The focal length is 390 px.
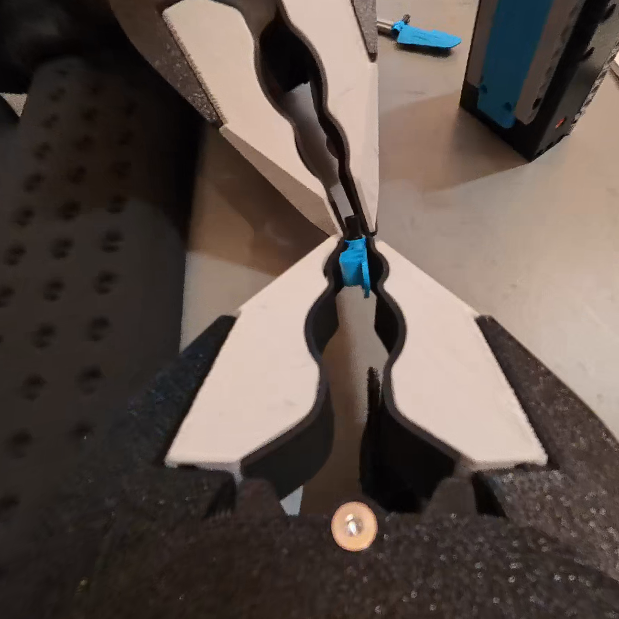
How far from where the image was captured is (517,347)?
81 millimetres

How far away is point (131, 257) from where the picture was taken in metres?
0.190

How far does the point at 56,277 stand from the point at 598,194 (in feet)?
0.867

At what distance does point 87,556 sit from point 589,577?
0.065 m

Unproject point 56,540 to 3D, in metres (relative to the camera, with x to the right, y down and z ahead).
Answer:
(-0.034, 0.031, 0.062)

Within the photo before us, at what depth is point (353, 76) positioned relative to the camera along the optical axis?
0.135 meters

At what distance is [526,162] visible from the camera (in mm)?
187

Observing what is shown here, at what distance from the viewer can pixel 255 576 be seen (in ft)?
0.167

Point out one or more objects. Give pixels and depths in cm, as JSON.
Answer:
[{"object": "blue-and-black block assembly", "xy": [546, 20], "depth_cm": 12.5}]

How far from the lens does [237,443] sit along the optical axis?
0.231 ft

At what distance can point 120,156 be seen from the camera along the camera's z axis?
0.695 feet

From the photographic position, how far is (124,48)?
0.796 ft

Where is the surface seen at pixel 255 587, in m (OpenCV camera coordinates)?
(-0.006, 0.033, 0.050)
